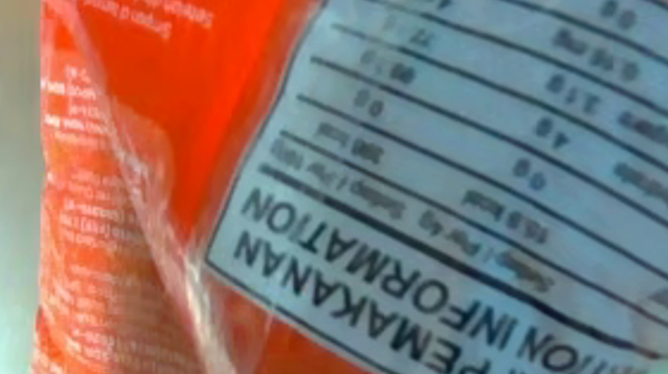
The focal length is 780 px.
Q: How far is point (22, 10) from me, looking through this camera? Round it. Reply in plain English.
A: Point (22, 10) sits 30 centimetres from the camera.
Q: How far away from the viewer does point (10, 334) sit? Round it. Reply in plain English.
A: Point (10, 334) lies at roughly 32 centimetres from the camera.
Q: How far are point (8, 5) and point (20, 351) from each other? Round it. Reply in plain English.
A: The real-world distance between point (8, 5) and point (20, 351) is approximately 14 centimetres.
